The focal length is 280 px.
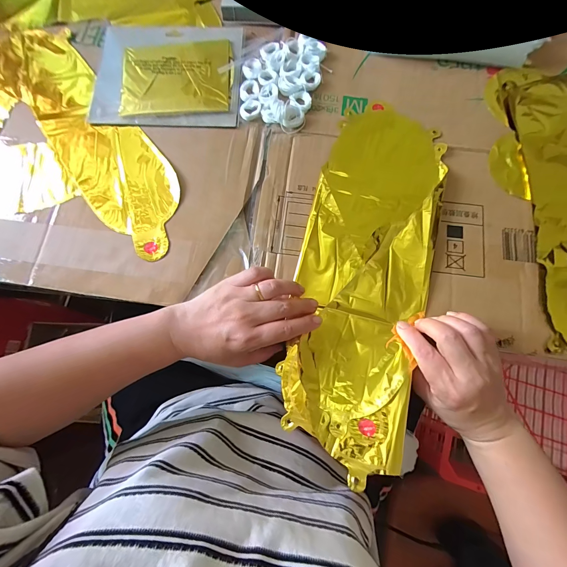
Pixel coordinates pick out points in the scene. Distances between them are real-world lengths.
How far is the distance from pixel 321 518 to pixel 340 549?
0.025 metres

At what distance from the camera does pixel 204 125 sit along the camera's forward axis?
0.373m

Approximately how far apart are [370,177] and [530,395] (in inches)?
27.09

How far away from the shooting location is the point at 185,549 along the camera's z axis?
6.01 inches

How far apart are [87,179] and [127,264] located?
0.134 metres

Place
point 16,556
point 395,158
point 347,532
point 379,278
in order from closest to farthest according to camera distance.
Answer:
point 16,556 → point 347,532 → point 379,278 → point 395,158

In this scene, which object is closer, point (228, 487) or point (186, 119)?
point (228, 487)

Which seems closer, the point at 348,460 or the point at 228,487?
the point at 228,487

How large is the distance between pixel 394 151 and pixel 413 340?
0.780ft

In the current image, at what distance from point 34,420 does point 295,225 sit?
30.5 cm

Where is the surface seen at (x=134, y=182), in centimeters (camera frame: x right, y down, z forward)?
(-18.7, -12.7, 35.3)

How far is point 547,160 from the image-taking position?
13.60 inches

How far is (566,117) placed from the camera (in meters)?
0.352

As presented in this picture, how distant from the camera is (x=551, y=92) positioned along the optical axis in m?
0.366

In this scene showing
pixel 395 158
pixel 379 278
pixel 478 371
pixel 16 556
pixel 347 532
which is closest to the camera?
pixel 16 556

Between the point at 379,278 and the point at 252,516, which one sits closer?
the point at 252,516

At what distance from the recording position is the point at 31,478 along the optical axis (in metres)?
0.187

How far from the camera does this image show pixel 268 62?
0.394 metres

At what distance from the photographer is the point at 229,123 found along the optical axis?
0.372 metres

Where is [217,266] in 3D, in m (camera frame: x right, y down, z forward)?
(-0.078, -0.020, 0.331)

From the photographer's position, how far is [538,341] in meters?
0.304

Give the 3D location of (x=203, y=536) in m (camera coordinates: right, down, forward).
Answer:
(-0.046, 0.145, 0.162)

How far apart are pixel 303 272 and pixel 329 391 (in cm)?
13.0
